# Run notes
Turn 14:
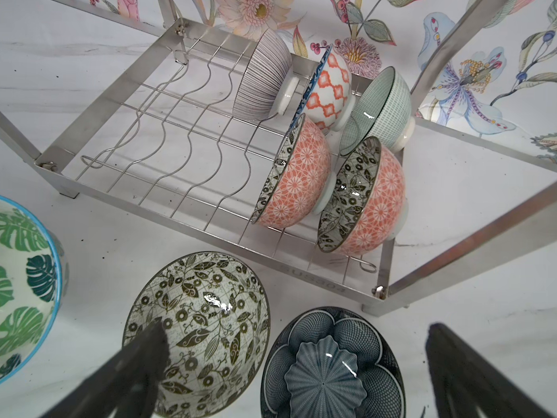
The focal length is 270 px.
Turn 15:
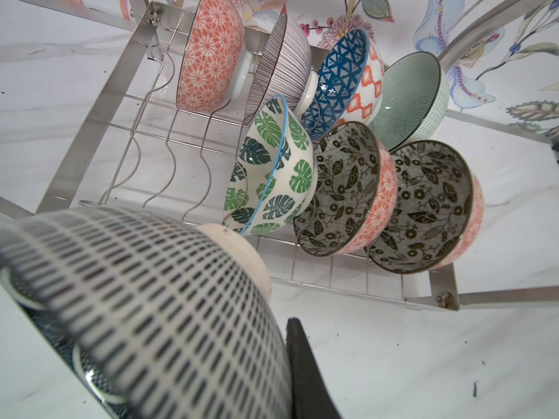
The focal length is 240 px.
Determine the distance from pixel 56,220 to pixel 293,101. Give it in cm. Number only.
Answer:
22.1
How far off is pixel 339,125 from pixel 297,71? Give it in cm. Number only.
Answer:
6.2
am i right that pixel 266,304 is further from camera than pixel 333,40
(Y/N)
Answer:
N
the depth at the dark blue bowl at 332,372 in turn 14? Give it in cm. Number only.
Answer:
25.9
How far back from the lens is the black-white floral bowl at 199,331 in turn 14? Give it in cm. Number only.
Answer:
27.6
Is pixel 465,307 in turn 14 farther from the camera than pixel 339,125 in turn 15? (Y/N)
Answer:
Y
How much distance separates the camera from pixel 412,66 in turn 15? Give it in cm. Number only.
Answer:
25.9
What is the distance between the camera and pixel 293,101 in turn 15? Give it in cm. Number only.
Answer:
23.2
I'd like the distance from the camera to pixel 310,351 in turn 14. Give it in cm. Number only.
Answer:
26.2
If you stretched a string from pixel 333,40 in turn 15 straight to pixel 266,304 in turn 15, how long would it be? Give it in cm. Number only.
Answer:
42.7
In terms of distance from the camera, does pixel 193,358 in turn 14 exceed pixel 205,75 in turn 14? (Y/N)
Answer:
N
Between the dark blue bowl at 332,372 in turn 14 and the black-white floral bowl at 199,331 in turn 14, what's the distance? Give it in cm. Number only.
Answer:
13.2
